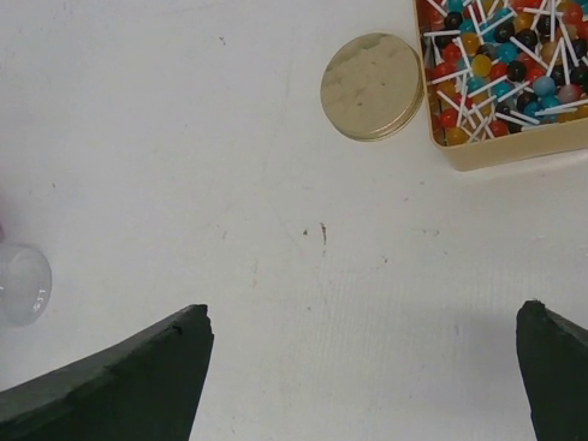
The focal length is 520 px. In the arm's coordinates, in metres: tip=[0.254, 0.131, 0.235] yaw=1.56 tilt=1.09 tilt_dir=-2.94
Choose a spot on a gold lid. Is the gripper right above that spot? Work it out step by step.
Gold lid: pixel (370, 90)
Going straight down, the gripper lands at: (486, 328)
Error right in the picture ≈ -0.077 m
Error up in the picture ≈ 0.180 m
Picture right, in the arm's axes = (cos(yaw), sin(yaw)) = (cos(1.56), sin(1.56)) = (0.011, 1.000)
Picture up, in the arm's axes = (-sin(yaw), cos(yaw)) = (-1.000, 0.011)
Move = error right × picture right + error up × picture up = -0.077 × (0.011, 1.000) + 0.180 × (-1.000, 0.011) = (-0.181, -0.075) m
Goal = tip + move = (0.254, 0.131) + (-0.181, -0.075) = (0.073, 0.056) m
Distance to move = √((-0.181)² + (-0.075)²) = 0.196 m
Lined up (within 0.02 m)? 0.196 ≥ 0.02, so no
